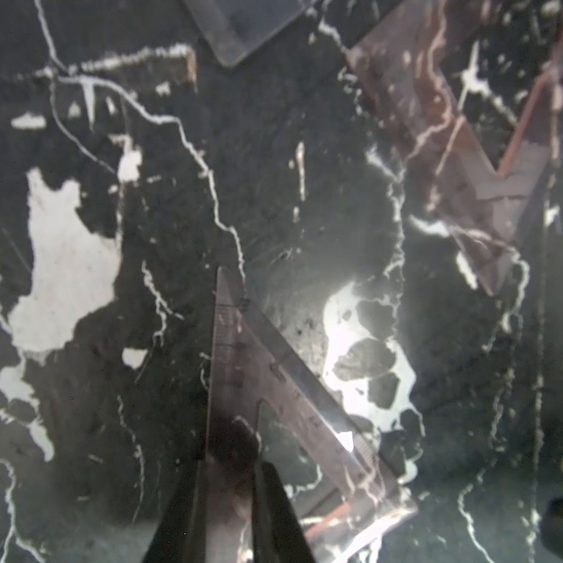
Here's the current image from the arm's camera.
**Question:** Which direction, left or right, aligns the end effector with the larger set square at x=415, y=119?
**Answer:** right

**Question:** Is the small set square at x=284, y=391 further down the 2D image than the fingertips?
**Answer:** no

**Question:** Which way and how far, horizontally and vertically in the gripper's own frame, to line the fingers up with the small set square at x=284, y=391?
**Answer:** right by 0.6 in and up by 0.9 in

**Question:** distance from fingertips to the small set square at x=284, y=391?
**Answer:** roughly 1.1 in

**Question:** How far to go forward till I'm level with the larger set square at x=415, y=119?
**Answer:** roughly 1.1 in

